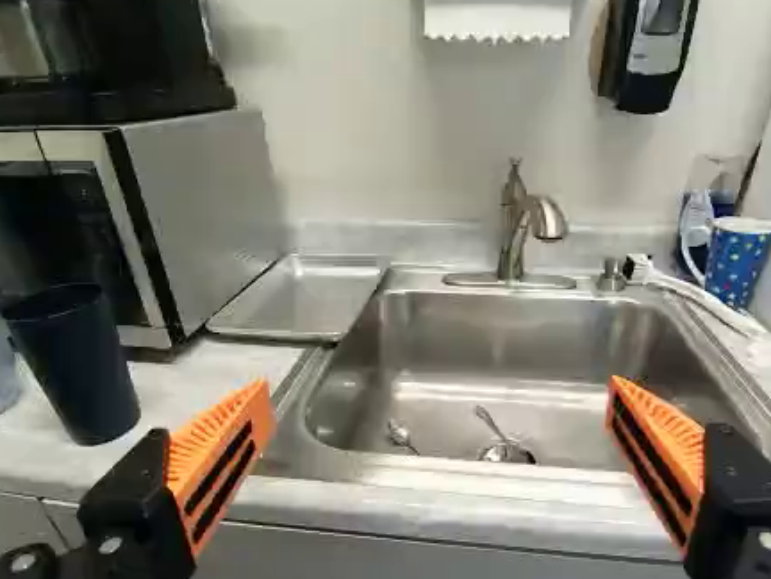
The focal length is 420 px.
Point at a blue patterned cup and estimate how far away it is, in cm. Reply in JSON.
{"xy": [743, 240], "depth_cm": 66.8}
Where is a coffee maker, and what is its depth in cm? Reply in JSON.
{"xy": [52, 6], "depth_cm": 54.1}
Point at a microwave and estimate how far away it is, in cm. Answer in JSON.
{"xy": [159, 211], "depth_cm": 54.6}
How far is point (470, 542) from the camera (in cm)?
39.8
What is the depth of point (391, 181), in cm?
88.5
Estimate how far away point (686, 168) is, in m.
0.813
